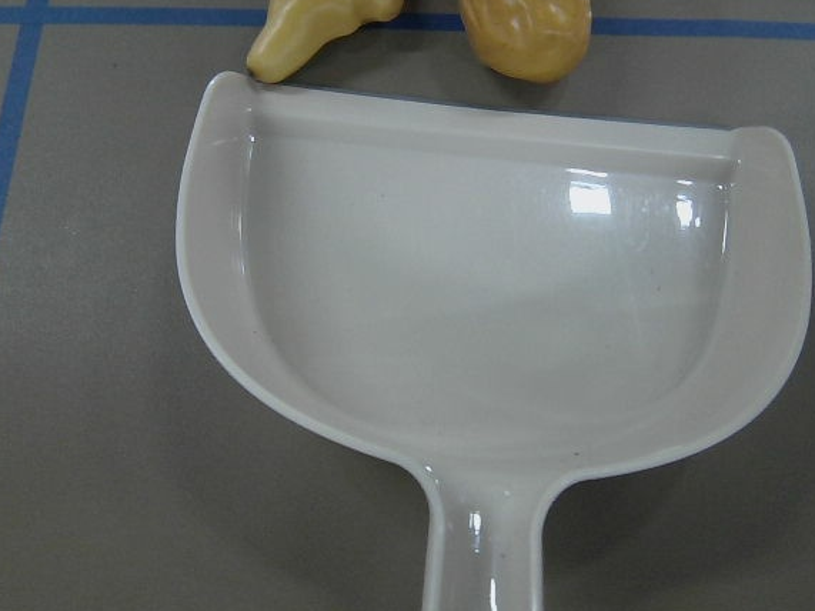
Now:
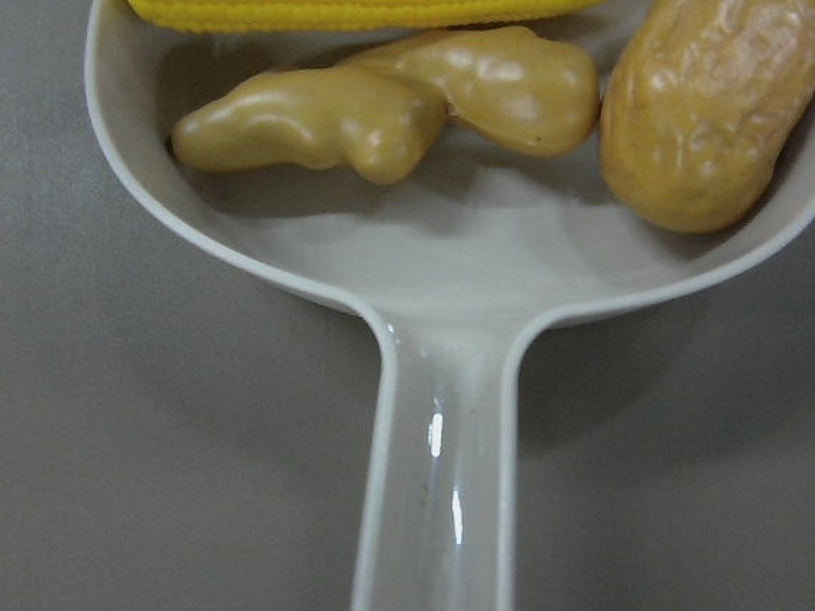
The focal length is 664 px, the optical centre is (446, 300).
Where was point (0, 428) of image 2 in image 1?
[73, 580]
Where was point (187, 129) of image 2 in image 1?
moved
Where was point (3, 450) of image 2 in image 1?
[75, 600]
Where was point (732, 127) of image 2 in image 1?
moved
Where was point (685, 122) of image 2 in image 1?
moved
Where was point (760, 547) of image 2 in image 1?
out of view
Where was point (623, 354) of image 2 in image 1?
[628, 495]
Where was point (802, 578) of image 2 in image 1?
out of view
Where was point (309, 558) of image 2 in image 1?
out of view
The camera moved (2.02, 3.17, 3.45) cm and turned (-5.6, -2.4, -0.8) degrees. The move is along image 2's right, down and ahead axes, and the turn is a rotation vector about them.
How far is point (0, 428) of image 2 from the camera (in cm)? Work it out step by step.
In image 1: (73, 580)
Lens distortion: small
Corrected for the turn = (73, 580) rotated by (5.6, 2.4, 0.8) degrees = (118, 497)
Disparity in x = 118 - 0 = 118 px
Pixels from centre = 118 - 446 = -328 px
Depth = (focal length · move right - pixels from centre · move ahead) / disparity = (664 · 2.02 - (-328) · 3.45) / 118 = (1341.28 - (-1131.6)) / 118 = 2472.88 / 118 = 21.0 cm
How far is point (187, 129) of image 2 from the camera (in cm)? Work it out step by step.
In image 1: it moved, so can't triangulate
Estimated depth ≈ 20.6 cm
